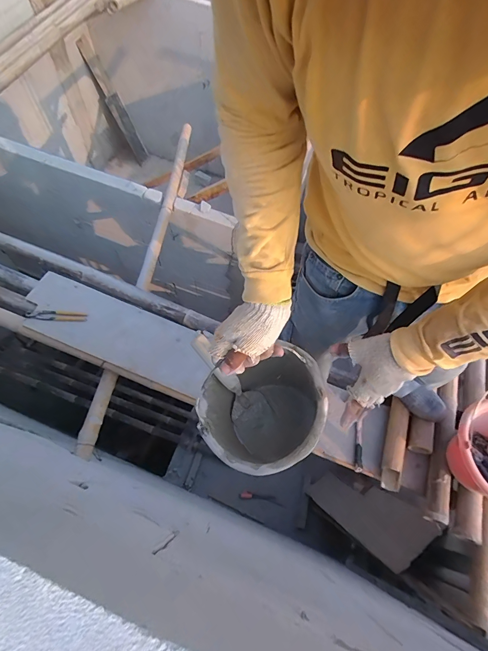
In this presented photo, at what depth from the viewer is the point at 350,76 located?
8.06 inches

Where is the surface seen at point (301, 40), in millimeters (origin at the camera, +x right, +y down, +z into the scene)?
(35, -174, 205)

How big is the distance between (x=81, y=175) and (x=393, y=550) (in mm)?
2380

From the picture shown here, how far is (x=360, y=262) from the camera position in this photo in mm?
476

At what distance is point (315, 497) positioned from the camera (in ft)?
7.625

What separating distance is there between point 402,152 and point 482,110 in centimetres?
5.0

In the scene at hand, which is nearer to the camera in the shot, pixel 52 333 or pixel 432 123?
pixel 432 123

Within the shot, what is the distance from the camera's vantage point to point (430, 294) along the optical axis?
519mm

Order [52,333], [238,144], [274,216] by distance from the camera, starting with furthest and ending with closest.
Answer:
1. [52,333]
2. [274,216]
3. [238,144]

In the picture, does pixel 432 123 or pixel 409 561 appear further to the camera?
pixel 409 561

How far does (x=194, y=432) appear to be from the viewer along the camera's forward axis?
2574mm

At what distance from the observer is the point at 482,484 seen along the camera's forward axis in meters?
0.907

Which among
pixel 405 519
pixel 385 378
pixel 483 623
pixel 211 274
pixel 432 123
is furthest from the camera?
pixel 211 274

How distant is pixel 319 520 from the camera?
7.486 feet

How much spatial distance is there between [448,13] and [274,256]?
0.271 m

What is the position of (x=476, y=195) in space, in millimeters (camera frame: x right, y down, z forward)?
(193, -108, 278)

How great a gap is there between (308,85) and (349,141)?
48 millimetres

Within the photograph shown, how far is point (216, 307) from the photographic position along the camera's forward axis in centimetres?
234.8

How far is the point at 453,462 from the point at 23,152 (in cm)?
254.1

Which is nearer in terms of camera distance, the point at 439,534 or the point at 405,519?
the point at 439,534

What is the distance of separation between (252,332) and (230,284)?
1663mm

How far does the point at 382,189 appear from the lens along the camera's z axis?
0.942 feet

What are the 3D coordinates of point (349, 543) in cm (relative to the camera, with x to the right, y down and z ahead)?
(68.4, 141.4, 217.2)
